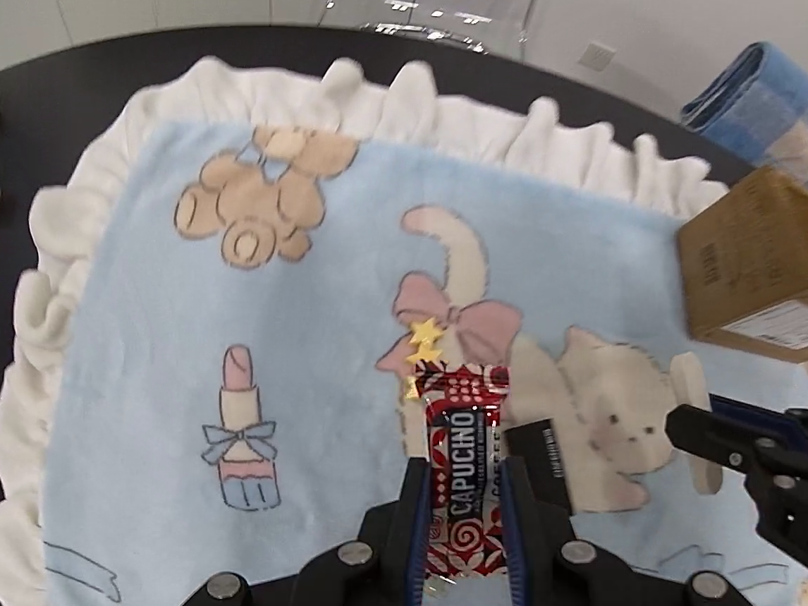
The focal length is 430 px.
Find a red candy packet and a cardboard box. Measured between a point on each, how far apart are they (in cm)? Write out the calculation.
Red candy packet: at (461, 398), depth: about 10.4 cm
Cardboard box: at (782, 278), depth: about 21.7 cm
Gap in the image plane: about 21.0 cm
Depth gap = 21.7 - 10.4 = 11.3 cm
Distance = sqrt(gap in the image plane^2 + depth gap^2) = sqrt(21.0^2 + 11.3^2) = 23.8 cm
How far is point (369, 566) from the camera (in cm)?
7.1
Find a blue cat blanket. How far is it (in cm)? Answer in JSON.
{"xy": [230, 421], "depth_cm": 20.7}
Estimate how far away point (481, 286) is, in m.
0.271
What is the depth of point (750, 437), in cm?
12.7
